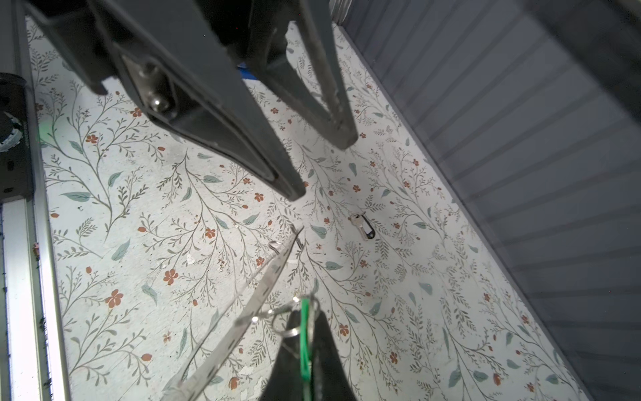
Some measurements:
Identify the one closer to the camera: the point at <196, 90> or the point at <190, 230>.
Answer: the point at <196, 90>
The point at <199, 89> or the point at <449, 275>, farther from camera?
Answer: the point at <449, 275>
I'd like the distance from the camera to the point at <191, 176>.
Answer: roughly 37.8 centimeters
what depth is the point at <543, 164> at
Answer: roughly 42.0 centimeters
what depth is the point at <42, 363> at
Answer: roughly 24.6 centimeters
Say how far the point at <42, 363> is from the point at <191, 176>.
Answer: roughly 25.9 centimeters
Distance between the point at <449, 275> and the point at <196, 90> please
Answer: roughly 52.1 centimeters
